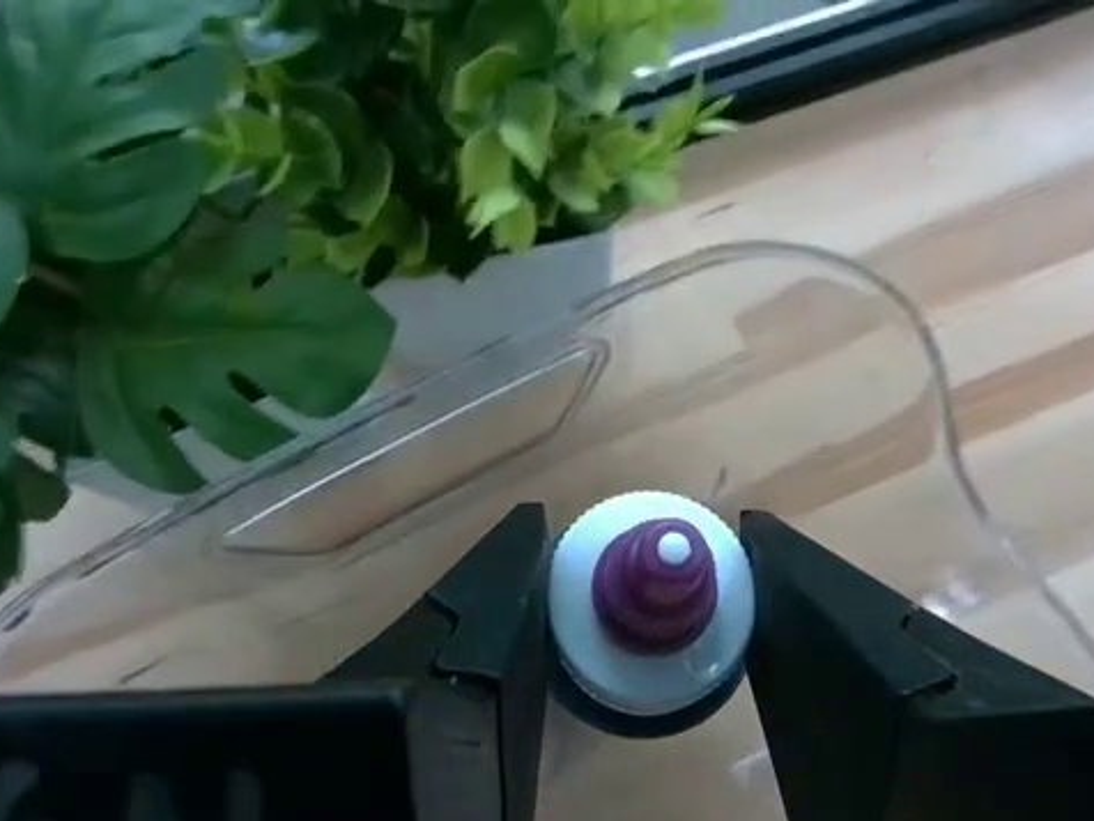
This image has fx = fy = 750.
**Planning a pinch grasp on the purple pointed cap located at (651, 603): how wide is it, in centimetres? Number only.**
1.5

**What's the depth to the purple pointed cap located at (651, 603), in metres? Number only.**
0.082

